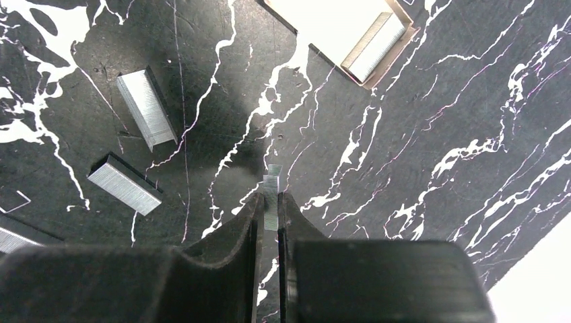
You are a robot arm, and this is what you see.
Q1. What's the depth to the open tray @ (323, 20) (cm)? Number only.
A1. 13.6

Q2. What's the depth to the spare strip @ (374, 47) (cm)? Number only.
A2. 14.7

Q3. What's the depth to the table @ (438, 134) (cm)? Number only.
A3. 20.5

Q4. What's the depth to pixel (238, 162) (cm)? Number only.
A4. 16.5

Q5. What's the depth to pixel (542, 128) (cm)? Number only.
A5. 23.9

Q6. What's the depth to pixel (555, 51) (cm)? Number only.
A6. 19.9

